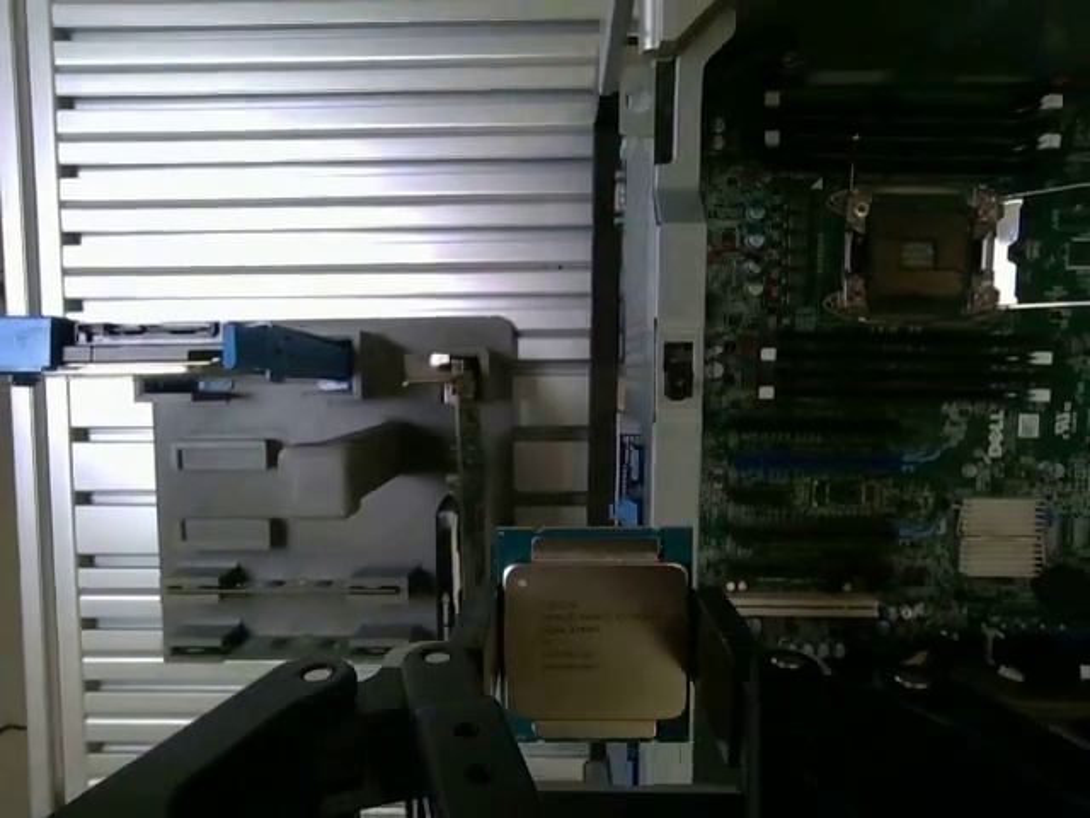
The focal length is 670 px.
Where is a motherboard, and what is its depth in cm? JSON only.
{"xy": [894, 486], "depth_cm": 38.2}
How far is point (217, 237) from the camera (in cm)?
39.9
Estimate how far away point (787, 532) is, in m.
0.385
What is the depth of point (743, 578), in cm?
38.6
